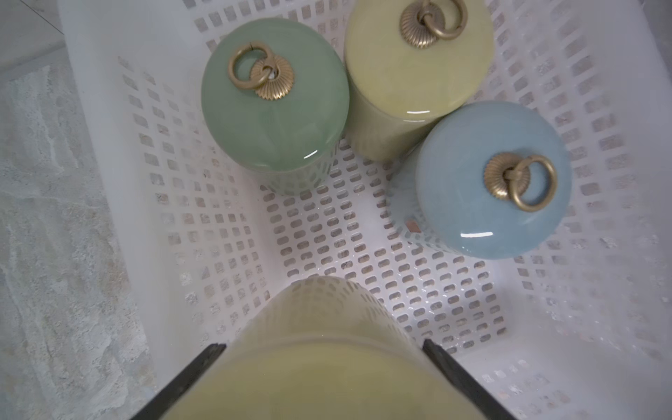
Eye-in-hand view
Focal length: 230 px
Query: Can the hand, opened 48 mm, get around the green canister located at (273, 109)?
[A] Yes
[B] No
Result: B
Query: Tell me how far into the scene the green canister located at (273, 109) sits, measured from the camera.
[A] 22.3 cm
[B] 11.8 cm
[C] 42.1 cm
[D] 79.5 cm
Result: B
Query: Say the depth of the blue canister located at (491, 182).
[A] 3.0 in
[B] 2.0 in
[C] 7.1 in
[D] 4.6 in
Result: D
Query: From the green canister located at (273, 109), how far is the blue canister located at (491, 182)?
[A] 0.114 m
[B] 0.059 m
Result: A
